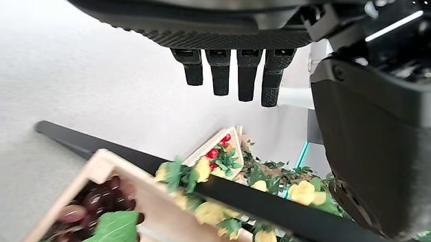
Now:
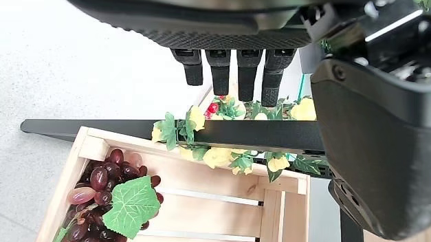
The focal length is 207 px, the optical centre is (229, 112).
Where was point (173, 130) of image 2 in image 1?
[177, 174]
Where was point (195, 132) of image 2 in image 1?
[197, 183]
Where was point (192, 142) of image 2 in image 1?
[190, 191]
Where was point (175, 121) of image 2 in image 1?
[182, 166]
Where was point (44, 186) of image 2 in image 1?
[27, 186]
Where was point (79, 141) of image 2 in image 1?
[93, 161]
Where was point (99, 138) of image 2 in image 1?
[111, 163]
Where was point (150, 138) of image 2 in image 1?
[154, 175]
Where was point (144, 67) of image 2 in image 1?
[162, 99]
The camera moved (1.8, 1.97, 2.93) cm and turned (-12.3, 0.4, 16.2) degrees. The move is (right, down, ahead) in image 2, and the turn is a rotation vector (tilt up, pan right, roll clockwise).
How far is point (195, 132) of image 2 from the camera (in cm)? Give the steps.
Match in image 1: (197, 183)
Lens distortion: small
Without the rotation = (197, 183) rotated by (12.3, -0.4, -16.2) degrees = (211, 143)
Parallax in x = 211 - 195 = 16 px
Pixels from centre = 211 - 229 = -18 px
Depth = (focal length * move right - pixels from centre * move ahead) / parallax = (207 * 1.8 - (-18) * 2.93) / 16 = (372.6 - (-52.74)) / 16 = 425.34 / 16 = 26.6 cm
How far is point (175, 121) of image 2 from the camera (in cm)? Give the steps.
Match in image 1: (182, 166)
Lens distortion: small
Without the rotation = (182, 166) rotated by (12.3, -0.4, -16.2) degrees = (193, 132)
Parallax in x = 193 - 175 = 18 px
Pixels from centre = 193 - 229 = -36 px
Depth = (focal length * move right - pixels from centre * move ahead) / parallax = (207 * 1.8 - (-36) * 2.93) / 18 = (372.6 - (-105.48)) / 18 = 478.08 / 18 = 26.6 cm
